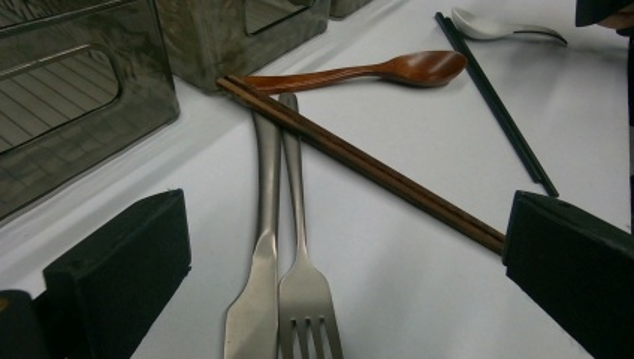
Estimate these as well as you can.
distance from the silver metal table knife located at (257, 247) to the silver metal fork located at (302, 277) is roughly 2.5 centimetres
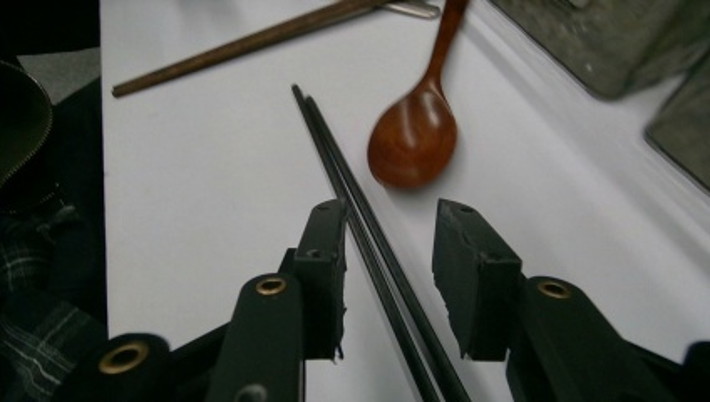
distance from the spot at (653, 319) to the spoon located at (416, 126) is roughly 12.2 centimetres
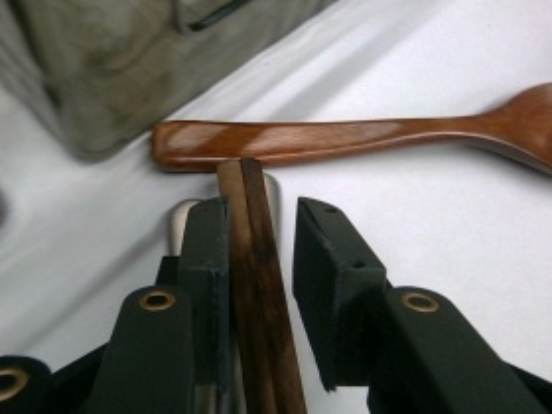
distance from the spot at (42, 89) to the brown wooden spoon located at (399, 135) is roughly 10.5 centimetres
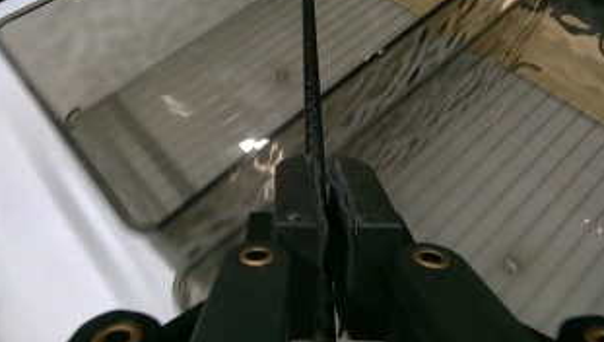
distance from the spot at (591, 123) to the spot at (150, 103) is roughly 27.2 centimetres
